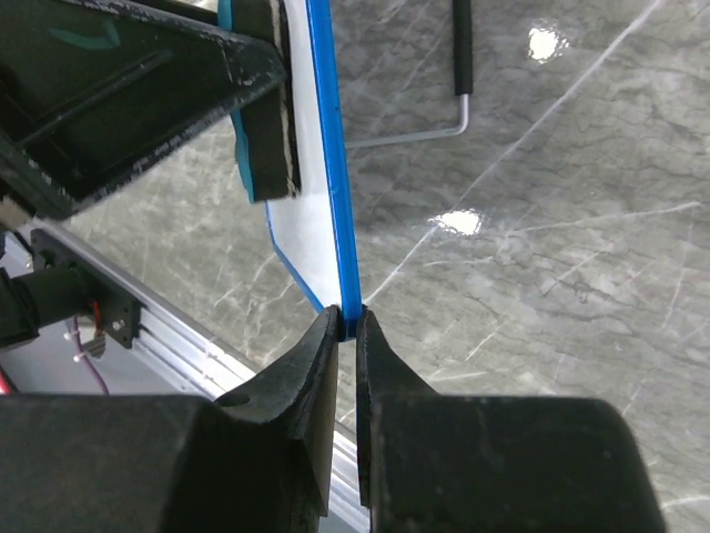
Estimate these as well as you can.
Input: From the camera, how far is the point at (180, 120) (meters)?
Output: Estimated at 0.140 m.
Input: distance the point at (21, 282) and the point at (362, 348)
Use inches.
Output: Looks like 19.8 in.
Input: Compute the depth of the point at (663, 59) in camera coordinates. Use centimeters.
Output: Depth: 20.4 cm.
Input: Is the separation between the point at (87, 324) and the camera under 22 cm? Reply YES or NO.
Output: NO
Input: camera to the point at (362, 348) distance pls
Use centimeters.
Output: Its depth is about 10.6 cm.
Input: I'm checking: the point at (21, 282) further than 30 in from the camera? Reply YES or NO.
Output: NO
